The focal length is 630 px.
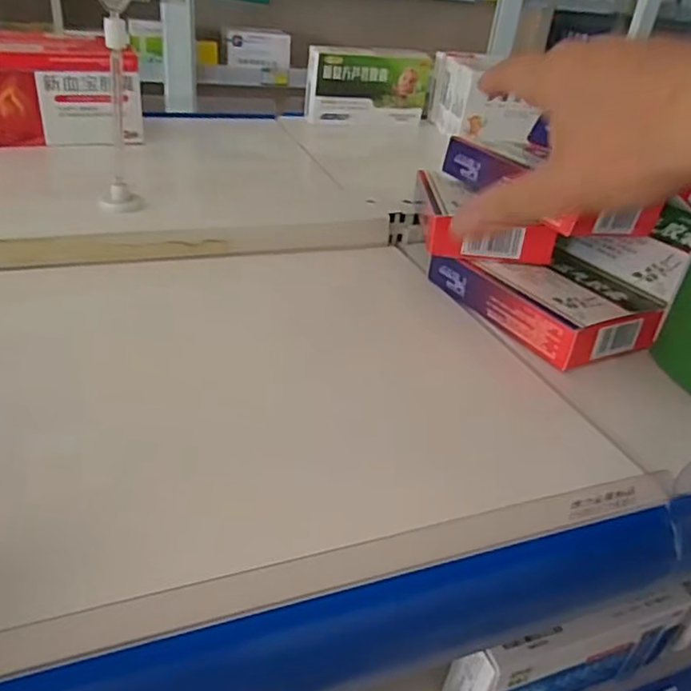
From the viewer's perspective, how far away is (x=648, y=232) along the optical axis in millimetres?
393

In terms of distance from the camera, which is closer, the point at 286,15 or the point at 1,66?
the point at 1,66

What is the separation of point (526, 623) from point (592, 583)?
0.105ft

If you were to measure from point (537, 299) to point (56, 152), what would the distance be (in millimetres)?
470

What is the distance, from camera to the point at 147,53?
1.443 metres

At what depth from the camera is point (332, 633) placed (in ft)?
0.692

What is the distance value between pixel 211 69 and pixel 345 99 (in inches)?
35.47

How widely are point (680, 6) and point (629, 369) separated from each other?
6.175 feet

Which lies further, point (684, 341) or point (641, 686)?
point (641, 686)

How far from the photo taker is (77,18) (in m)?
1.372

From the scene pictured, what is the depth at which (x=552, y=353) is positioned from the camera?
34.0 cm

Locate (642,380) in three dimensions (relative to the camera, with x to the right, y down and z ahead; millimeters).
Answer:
(161, 19, 341)

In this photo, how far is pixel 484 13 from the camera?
1610 millimetres

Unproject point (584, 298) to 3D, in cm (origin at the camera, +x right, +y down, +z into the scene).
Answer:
(13.5, -2.6, 35.5)

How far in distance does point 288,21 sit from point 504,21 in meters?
0.559

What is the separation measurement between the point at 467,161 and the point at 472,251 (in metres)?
0.079

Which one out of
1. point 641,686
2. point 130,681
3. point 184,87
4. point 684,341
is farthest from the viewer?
point 184,87

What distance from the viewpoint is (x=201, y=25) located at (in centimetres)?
157.4

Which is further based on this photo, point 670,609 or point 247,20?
point 247,20

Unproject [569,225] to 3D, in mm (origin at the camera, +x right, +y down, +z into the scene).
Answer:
(129, -69, 362)

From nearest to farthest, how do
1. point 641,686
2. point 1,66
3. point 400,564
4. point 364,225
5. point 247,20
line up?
point 400,564 → point 641,686 → point 364,225 → point 1,66 → point 247,20

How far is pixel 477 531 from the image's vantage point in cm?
22.4

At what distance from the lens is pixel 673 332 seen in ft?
1.117
